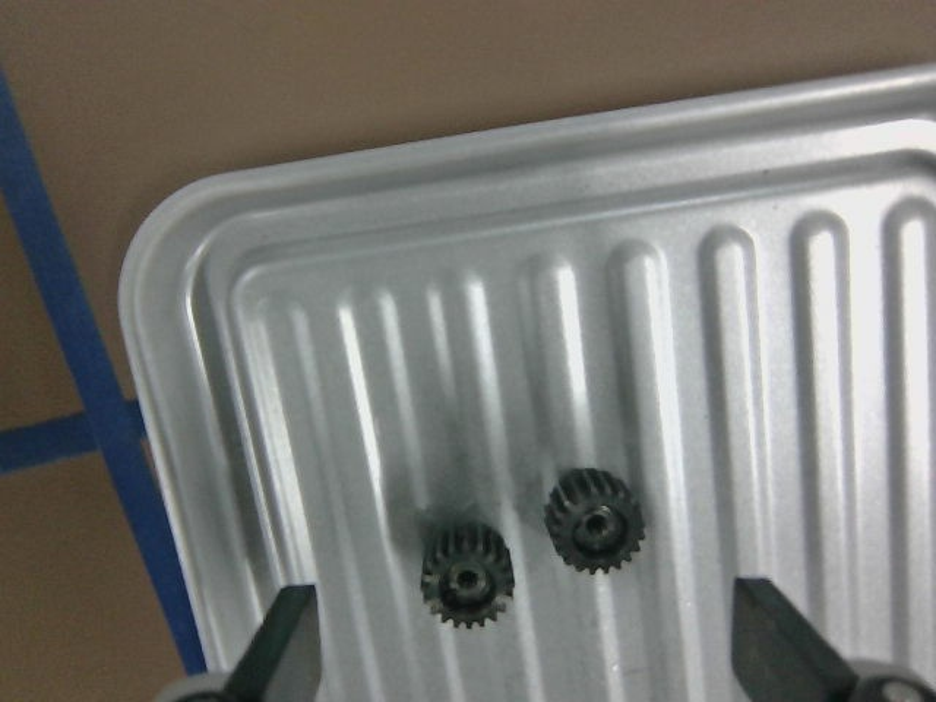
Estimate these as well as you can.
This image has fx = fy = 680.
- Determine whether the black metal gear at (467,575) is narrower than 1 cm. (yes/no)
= no
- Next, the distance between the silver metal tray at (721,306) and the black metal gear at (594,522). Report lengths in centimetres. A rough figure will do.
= 6
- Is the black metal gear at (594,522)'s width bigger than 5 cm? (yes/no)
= no
